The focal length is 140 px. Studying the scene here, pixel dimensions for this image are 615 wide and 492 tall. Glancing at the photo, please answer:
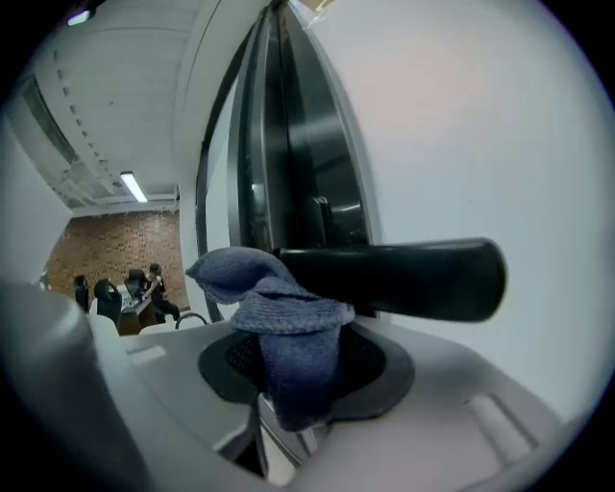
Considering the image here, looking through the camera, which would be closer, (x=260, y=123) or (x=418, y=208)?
(x=418, y=208)

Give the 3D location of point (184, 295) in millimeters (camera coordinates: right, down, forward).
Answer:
(-2765, 1230, 2578)

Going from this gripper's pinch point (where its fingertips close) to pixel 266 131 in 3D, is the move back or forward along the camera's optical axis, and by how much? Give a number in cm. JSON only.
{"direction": "forward", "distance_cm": 3.9}

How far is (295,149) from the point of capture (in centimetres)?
14.9

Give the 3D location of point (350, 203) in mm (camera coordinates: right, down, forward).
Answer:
(35, -31, 114)

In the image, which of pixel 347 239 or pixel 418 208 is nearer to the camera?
pixel 418 208

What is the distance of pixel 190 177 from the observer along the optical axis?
2.01 metres

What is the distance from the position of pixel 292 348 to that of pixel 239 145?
232 millimetres

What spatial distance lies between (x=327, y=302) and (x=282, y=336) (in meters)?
0.03

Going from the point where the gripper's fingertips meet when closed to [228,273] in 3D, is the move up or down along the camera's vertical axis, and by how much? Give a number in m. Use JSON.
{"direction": "up", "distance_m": 0.032}

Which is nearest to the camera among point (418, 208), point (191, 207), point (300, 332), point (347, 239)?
point (300, 332)

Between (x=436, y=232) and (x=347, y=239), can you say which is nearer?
(x=436, y=232)

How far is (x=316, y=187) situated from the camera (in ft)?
0.44

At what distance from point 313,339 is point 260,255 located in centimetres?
6.1

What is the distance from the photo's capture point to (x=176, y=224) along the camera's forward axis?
2660mm

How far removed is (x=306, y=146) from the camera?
139 millimetres

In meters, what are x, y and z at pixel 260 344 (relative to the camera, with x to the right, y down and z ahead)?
(-0.027, 0.059, 0.070)

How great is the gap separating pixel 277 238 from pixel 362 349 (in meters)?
0.11

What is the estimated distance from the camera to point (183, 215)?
1.93 meters

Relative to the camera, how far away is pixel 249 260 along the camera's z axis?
0.298 feet

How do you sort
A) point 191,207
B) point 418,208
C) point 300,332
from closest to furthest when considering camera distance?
point 300,332 < point 418,208 < point 191,207

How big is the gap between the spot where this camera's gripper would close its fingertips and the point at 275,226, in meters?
0.08

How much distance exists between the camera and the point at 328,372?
0.07 meters

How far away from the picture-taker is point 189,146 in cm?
142.0

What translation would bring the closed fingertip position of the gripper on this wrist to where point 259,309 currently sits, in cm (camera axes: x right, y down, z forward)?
(-1.9, -1.5, -3.3)

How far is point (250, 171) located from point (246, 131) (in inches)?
3.03

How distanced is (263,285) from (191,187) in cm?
288.7
